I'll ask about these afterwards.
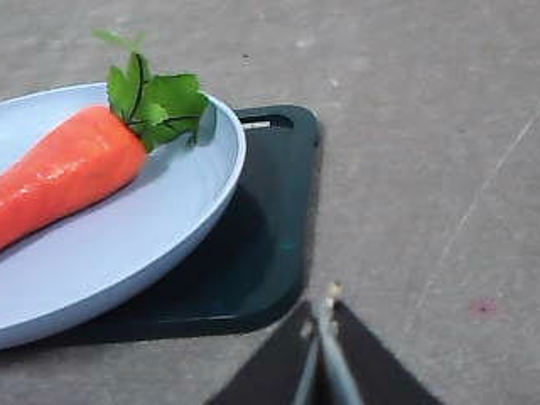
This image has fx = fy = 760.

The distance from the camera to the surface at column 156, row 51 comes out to 52 cm.
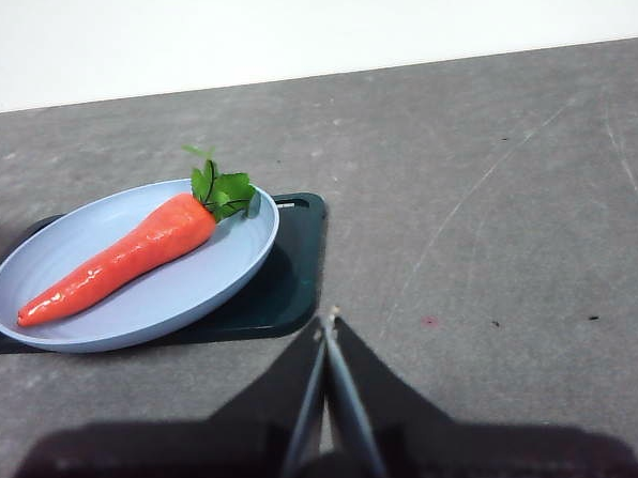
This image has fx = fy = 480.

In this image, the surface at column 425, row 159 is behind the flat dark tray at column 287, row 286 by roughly 13 cm.
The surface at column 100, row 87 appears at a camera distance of 76 cm.
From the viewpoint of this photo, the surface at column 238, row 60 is 72 cm away.
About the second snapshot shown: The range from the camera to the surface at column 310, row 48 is 70 cm.
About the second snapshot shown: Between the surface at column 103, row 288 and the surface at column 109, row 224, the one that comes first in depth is the surface at column 103, row 288.
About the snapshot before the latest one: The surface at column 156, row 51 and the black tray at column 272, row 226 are 24 cm apart.
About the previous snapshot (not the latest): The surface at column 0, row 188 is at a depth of 34 cm.
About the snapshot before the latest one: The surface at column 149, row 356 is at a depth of 29 cm.
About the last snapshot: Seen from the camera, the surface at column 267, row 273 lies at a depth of 34 cm.
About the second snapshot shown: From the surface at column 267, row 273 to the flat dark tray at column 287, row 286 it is 2 cm.
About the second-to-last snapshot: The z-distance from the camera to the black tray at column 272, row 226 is 33 cm.
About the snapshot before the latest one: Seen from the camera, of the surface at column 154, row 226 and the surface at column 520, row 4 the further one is the surface at column 520, row 4.
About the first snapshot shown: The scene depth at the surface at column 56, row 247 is 35 cm.
